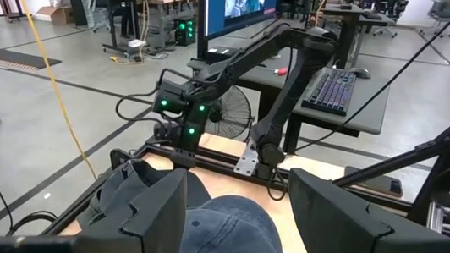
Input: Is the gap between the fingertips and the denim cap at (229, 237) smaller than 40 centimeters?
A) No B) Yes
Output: B)
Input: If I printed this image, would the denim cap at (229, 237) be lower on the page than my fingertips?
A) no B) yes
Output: B)
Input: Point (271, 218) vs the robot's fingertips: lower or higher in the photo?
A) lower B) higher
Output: A)
